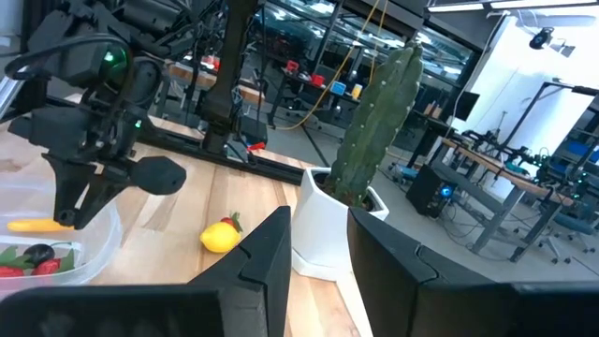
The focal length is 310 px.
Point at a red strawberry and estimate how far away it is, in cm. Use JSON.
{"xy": [49, 267], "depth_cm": 29.4}
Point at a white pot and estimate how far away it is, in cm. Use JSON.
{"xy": [321, 261], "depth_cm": 46.9}
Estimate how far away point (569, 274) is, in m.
3.50
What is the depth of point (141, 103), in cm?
33.2
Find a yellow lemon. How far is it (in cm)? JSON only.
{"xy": [219, 238], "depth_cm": 43.0}
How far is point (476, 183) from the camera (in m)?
3.51
